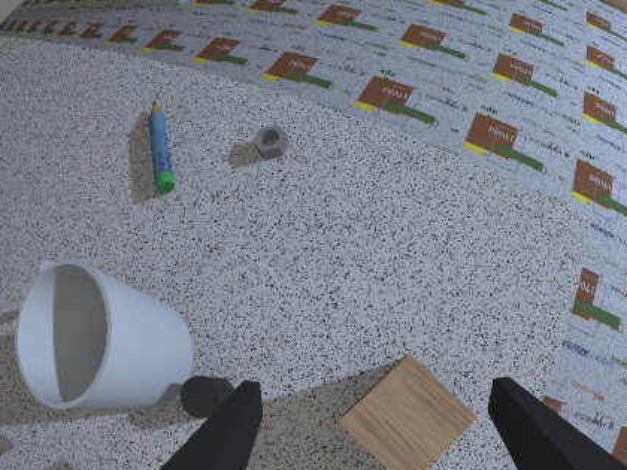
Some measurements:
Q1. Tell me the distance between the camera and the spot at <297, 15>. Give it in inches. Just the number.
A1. 53.3

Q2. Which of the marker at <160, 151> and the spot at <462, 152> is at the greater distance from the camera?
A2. spot at <462, 152>

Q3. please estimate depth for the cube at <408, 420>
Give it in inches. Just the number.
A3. 6.5

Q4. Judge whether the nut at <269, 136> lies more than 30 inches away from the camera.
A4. No.

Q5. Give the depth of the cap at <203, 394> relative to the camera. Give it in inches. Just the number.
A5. 8.1

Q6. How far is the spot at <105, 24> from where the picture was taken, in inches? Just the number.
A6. 65.1

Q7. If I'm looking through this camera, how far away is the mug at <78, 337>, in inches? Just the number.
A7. 8.9

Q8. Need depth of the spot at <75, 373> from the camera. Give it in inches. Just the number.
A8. 8.2

